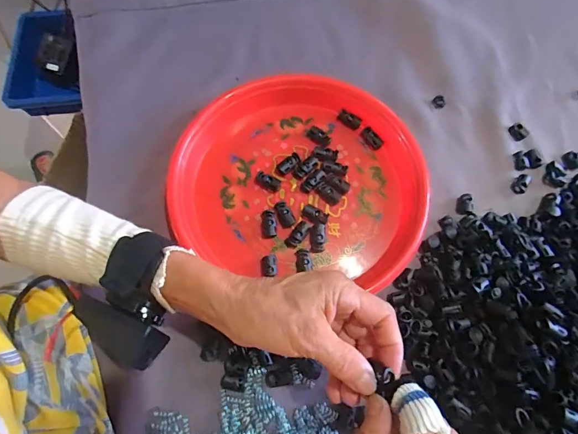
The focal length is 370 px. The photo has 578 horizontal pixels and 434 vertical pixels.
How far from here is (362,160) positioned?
16.42 inches

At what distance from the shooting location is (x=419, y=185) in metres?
0.388

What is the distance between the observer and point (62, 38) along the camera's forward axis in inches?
31.72

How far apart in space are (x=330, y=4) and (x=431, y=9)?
0.429ft

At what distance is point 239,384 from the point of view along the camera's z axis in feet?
1.091

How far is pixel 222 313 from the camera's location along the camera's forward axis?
24.6 cm

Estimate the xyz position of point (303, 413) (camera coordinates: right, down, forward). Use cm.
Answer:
(1.3, 17.0, 32.6)

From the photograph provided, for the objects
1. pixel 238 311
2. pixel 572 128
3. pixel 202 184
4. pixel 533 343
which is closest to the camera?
pixel 238 311

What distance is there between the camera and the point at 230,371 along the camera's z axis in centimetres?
33.4

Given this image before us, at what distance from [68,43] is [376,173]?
0.771 m

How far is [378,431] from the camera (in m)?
0.222

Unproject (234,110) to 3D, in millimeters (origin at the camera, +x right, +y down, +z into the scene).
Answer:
(-60, -118, 414)

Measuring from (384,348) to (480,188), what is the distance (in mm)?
248

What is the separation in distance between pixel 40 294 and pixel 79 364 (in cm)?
7.5

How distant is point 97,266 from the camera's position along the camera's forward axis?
10.65 inches

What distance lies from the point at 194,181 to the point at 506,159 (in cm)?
34.2

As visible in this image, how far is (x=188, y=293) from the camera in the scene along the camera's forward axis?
0.258m

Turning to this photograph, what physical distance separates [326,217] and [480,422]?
0.215 metres

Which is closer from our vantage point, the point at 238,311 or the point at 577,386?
the point at 238,311

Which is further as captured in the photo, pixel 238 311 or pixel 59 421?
pixel 59 421

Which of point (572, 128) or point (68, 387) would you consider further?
point (572, 128)

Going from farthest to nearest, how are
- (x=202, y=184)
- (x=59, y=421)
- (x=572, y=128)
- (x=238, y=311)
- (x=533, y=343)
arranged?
(x=572, y=128) → (x=202, y=184) → (x=533, y=343) → (x=59, y=421) → (x=238, y=311)

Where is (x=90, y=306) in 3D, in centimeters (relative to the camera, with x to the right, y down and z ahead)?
(-14.9, 6.7, 28.0)
